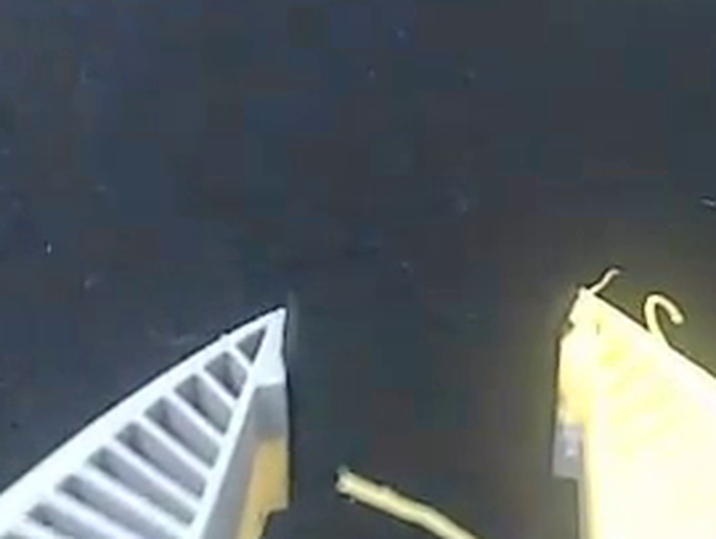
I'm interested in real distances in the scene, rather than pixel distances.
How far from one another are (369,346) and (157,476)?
182 mm

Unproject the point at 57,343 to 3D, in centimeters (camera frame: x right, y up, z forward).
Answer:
(-7.0, -1.7, 28.9)

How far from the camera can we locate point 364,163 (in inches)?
13.04

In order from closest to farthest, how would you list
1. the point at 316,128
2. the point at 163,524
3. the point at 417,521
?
the point at 163,524 → the point at 417,521 → the point at 316,128

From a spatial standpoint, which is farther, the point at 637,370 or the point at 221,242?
the point at 221,242

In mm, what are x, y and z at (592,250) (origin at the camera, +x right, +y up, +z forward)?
(60, 5, 306)

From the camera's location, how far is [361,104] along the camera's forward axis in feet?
1.14

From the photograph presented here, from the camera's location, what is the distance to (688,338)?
28.6 centimetres

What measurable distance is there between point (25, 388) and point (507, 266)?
0.383 feet

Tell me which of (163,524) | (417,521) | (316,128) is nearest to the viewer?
(163,524)

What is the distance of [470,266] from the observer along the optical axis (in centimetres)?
30.2

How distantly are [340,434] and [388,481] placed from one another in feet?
0.05

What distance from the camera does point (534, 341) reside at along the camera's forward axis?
286mm

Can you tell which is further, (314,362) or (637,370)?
(314,362)

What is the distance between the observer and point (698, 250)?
0.30 metres

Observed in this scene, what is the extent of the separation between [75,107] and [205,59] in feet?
0.14

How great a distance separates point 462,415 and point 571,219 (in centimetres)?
7.0

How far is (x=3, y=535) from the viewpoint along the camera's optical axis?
0.10 metres

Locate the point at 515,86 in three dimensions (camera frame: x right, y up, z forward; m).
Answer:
(0.047, 0.054, 0.353)

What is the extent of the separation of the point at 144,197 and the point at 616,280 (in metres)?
0.12

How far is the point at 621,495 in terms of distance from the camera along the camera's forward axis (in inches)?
4.03

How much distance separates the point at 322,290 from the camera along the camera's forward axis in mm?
298
